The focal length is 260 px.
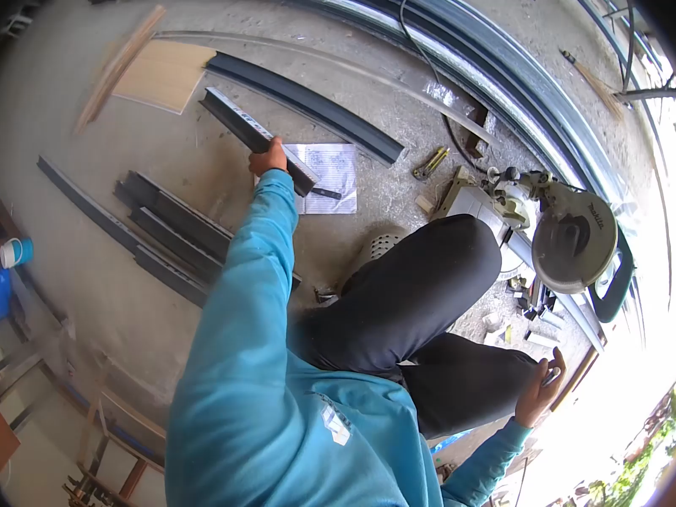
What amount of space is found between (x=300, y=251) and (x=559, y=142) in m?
1.05

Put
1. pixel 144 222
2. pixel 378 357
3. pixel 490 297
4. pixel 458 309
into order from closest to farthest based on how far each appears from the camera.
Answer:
pixel 458 309 → pixel 378 357 → pixel 144 222 → pixel 490 297

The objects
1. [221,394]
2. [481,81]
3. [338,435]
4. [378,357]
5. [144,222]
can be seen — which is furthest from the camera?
[144,222]

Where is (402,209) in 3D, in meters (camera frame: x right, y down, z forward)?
(0.187, -0.128, 0.732)

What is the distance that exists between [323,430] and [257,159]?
54.2 cm

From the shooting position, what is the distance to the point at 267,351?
220mm

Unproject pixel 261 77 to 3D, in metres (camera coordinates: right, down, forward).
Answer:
(-0.213, -0.513, 0.605)

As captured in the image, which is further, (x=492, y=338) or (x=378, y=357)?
(x=492, y=338)

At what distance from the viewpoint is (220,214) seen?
71.1 centimetres

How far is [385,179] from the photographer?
71.2 centimetres

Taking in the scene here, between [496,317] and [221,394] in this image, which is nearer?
[221,394]

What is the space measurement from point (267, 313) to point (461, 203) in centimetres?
62.2

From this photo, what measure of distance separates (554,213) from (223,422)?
0.78 m

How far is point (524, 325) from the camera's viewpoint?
2.858 feet

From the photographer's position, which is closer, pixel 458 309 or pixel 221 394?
pixel 221 394

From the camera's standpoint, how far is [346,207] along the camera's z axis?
719 millimetres

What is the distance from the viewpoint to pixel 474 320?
840 mm

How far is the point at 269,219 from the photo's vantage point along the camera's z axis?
0.39 m

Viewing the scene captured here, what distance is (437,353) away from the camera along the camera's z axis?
1.993 feet

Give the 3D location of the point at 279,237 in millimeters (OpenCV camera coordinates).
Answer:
(-88, -24, 388)

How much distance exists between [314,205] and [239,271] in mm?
448

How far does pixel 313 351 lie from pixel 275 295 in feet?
0.54

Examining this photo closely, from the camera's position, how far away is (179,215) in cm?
64.4
